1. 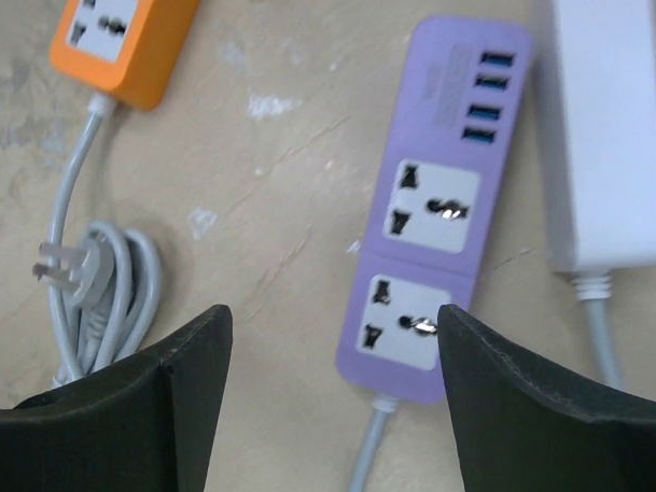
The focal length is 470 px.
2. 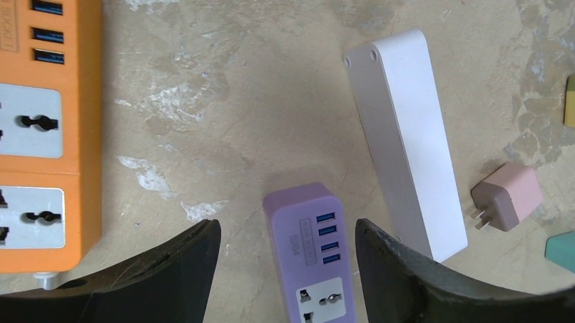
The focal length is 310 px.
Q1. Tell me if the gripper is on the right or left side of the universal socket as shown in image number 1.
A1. left

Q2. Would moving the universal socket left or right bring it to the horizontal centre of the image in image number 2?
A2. right

